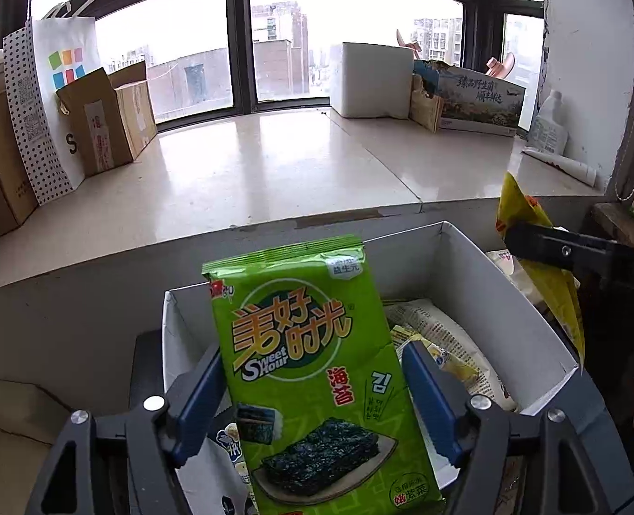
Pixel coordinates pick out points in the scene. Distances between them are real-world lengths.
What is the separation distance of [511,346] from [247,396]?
0.806 feet

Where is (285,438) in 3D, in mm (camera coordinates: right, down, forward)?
(-12, 66, 89)

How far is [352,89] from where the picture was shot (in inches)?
21.10

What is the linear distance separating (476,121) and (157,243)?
2.282ft

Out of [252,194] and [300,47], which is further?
[300,47]

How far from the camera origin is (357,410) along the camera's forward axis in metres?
0.097

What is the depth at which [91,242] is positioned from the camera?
26.3 cm

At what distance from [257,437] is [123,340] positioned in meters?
0.341

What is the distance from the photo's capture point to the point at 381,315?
4.62 inches

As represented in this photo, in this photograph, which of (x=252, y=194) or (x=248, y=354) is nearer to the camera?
(x=248, y=354)

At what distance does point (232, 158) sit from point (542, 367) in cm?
47.2

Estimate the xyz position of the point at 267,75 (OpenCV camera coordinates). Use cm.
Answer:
(-13.3, -49.2, 65.0)

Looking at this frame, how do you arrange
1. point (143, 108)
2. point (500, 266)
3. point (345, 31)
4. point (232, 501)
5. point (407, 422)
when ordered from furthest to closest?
point (345, 31) → point (143, 108) → point (500, 266) → point (232, 501) → point (407, 422)

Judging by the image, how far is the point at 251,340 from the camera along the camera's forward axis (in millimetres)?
105

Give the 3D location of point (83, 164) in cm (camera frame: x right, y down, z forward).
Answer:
(-48.5, -20.0, 42.3)

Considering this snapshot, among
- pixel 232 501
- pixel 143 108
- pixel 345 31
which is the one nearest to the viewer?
pixel 232 501

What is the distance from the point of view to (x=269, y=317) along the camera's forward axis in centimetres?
11.0

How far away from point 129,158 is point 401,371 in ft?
1.937

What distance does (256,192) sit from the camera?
0.320m

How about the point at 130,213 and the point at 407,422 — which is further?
the point at 130,213

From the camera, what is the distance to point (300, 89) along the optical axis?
2.297ft

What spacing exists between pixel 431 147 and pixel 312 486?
0.506 m

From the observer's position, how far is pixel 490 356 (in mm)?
244
